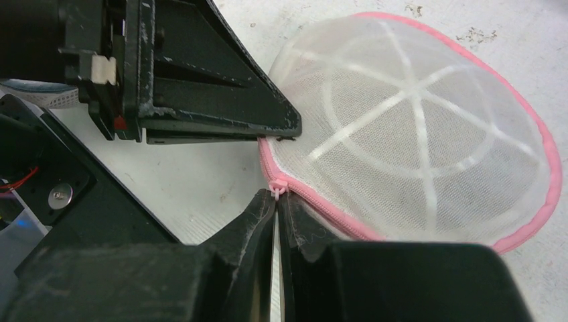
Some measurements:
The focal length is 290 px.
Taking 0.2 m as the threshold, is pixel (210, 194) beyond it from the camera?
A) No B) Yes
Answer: B
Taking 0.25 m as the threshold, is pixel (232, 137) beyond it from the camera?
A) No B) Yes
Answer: A
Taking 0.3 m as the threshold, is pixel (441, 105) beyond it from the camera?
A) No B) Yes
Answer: A
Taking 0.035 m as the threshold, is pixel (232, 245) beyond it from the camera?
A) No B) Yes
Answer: B
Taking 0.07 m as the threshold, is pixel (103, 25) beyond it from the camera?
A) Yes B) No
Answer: A
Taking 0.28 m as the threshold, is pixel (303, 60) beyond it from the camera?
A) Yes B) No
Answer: B
